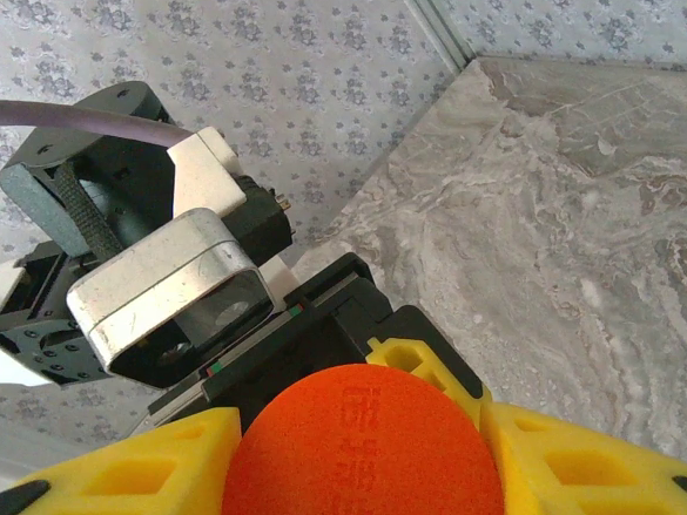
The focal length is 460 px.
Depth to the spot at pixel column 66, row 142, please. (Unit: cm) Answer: That's 17.6 cm.
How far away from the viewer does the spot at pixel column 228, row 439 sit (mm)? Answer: Looks like 81 mm.
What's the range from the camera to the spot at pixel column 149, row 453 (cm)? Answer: I'd say 7.3 cm.
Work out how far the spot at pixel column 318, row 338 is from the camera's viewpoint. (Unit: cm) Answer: Looks like 17.0 cm.
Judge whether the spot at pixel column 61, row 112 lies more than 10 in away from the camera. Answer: No.
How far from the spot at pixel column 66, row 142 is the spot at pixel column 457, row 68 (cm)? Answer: That's roughly 76.9 cm.
